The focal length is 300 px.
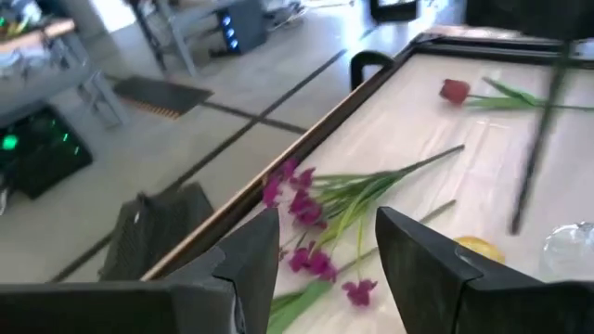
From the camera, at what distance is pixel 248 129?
7.134 ft

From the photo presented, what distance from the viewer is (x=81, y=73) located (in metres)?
2.198

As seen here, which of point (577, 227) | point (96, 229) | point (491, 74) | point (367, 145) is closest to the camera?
point (577, 227)

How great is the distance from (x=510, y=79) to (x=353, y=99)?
0.290m

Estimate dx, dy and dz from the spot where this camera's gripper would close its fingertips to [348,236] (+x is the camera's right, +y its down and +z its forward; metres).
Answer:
(0.048, 0.061, 0.252)

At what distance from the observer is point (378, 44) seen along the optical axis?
9.402 ft

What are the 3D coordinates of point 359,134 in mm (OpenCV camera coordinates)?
(100, -60, 507)

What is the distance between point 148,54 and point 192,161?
8.664ft

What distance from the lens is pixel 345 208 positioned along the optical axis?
371 mm

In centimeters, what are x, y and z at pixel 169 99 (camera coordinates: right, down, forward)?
(-122.0, -65.4, 278.9)

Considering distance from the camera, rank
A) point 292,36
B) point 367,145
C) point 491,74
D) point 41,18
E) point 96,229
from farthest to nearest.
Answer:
point 292,36, point 41,18, point 96,229, point 491,74, point 367,145

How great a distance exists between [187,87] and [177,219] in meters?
2.411

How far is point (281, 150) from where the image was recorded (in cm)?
191.5

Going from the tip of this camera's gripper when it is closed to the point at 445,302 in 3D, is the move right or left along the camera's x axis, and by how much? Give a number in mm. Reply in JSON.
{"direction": "right", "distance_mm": 21}

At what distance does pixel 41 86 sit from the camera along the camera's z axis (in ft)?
6.694

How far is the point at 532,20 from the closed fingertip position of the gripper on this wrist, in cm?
12.8

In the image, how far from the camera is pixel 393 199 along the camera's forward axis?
1.285 ft

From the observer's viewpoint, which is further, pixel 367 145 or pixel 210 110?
pixel 210 110

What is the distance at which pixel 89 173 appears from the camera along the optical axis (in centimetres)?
215.1

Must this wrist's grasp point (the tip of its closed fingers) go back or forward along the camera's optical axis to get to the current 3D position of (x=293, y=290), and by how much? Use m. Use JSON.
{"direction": "forward", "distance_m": 0.213}

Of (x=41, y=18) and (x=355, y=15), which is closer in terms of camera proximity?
(x=41, y=18)

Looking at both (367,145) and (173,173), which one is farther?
(173,173)

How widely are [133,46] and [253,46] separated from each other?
6.160 feet

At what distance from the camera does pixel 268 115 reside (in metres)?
2.267

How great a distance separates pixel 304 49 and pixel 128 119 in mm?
1817

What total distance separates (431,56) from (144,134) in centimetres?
232.9

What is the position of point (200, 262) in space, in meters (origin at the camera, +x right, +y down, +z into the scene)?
(-0.022, 0.021, 0.067)
